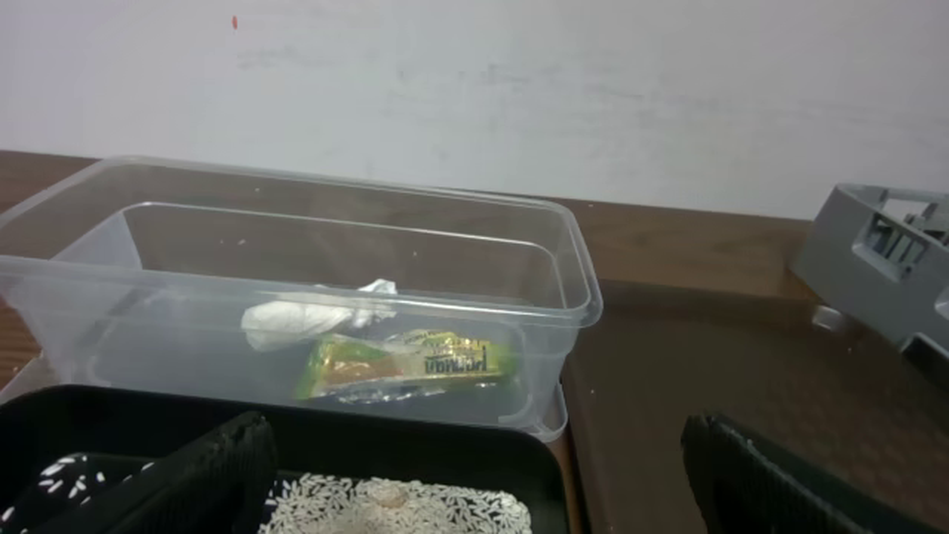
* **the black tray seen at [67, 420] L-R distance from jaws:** 8.1 inches left
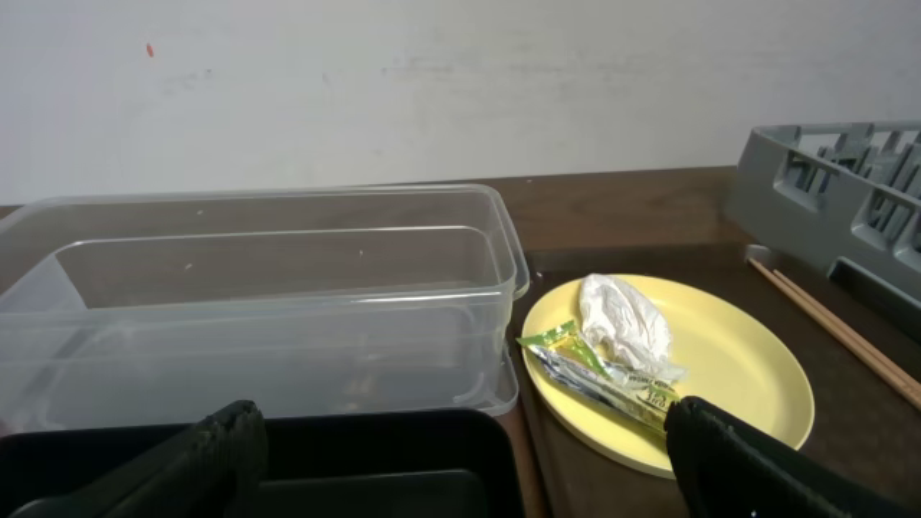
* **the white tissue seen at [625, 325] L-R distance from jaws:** 4.6 inches right
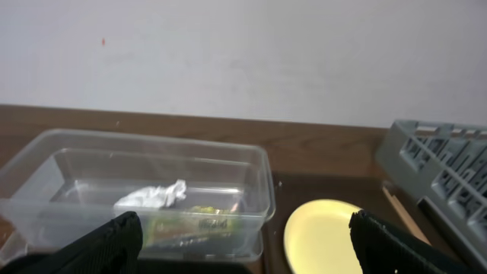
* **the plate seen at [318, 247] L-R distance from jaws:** 4.2 inches right
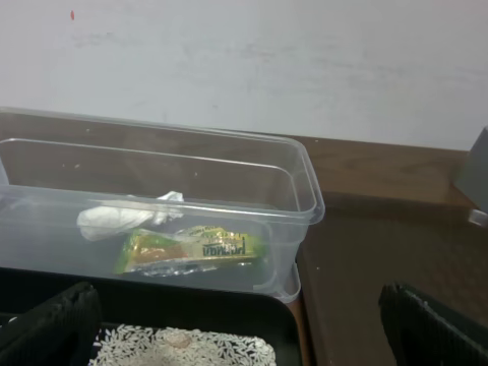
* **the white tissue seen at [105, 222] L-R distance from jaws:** 4.0 inches left
